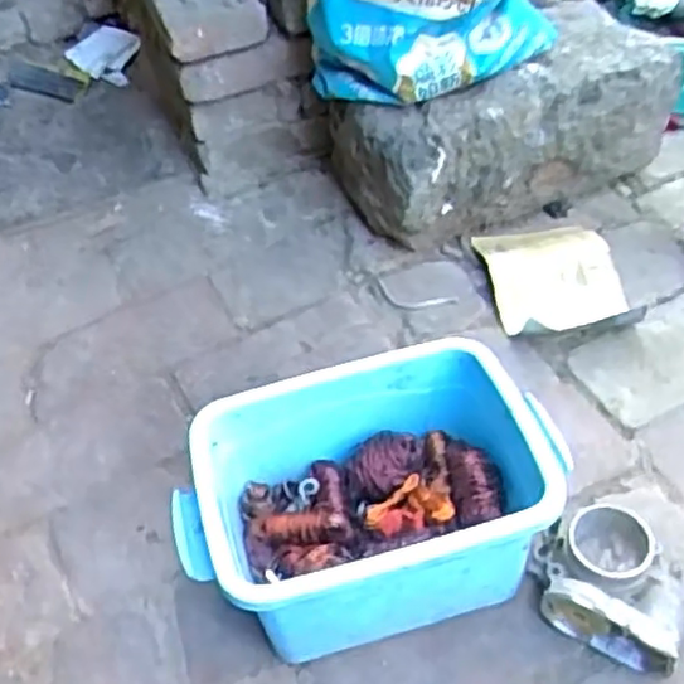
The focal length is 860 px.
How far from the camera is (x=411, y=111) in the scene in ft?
2.92

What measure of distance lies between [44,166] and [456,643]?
836 mm

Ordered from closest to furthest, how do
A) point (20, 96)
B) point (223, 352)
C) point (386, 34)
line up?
1. point (386, 34)
2. point (223, 352)
3. point (20, 96)

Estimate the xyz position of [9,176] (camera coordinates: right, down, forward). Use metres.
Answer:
(-0.455, -0.226, 1.161)

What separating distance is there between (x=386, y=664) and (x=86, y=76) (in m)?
0.96

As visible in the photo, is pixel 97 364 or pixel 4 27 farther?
pixel 4 27

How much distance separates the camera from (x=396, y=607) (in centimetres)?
67.2

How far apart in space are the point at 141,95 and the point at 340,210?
0.40 metres

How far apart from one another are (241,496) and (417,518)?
161mm

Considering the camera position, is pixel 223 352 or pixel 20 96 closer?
pixel 223 352

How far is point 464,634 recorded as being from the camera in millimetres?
714

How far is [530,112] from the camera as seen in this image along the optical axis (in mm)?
901

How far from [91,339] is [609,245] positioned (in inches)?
23.14

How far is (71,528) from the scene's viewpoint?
0.81 meters

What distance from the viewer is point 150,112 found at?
1.22m

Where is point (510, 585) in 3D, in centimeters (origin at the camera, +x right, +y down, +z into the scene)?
(13.8, 19.9, 70.6)

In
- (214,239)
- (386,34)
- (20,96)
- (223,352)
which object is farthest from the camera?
(20,96)

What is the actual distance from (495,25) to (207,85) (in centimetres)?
33.6

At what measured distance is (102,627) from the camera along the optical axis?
756mm

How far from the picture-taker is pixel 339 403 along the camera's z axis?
2.392 feet

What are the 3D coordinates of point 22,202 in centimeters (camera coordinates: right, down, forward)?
(-42.1, -18.4, 111.7)

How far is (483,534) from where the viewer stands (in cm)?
60.7

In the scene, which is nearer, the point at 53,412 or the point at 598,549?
the point at 598,549
